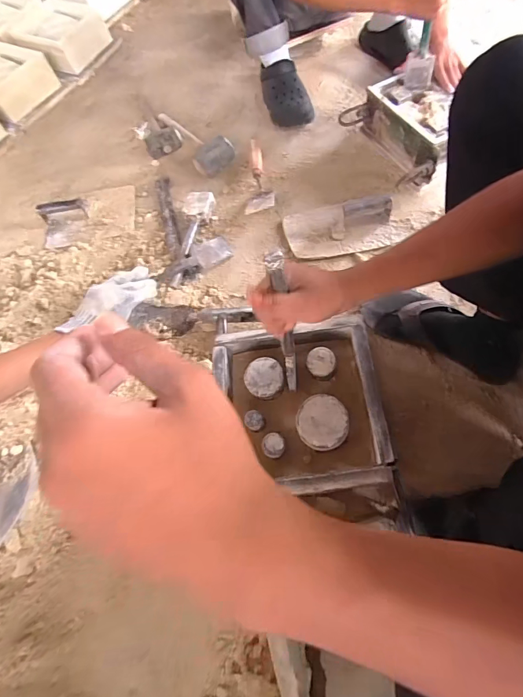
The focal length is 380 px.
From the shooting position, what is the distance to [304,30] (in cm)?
88.4

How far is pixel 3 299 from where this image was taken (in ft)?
2.710

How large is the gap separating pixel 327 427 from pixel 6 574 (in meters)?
0.525

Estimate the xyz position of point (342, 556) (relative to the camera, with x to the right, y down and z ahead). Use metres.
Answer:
(0.036, 0.083, 0.172)

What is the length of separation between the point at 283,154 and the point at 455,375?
65.4 centimetres

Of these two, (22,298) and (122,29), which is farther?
(122,29)

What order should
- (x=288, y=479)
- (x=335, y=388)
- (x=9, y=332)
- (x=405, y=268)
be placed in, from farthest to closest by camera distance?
(x=9, y=332) → (x=335, y=388) → (x=288, y=479) → (x=405, y=268)

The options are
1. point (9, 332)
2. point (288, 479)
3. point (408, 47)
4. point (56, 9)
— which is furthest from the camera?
point (56, 9)

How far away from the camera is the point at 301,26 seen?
2.853ft

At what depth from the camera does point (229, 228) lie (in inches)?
32.95

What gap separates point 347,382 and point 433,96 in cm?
67.2

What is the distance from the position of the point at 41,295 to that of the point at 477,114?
0.821 m

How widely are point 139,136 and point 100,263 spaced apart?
1.289 feet

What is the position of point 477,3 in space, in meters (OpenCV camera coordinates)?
(0.720, -1.159, 1.021)

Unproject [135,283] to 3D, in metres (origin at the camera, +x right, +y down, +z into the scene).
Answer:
(-0.228, -0.133, 0.704)

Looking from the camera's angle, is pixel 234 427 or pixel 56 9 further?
pixel 56 9

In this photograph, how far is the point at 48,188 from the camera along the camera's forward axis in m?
0.929

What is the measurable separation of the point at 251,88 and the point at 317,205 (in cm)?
44.1

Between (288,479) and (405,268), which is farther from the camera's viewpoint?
(288,479)

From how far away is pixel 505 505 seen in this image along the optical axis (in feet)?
1.448

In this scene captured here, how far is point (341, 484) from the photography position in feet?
1.730

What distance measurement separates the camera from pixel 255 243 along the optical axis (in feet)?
2.659

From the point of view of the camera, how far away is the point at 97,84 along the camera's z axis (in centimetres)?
103.0
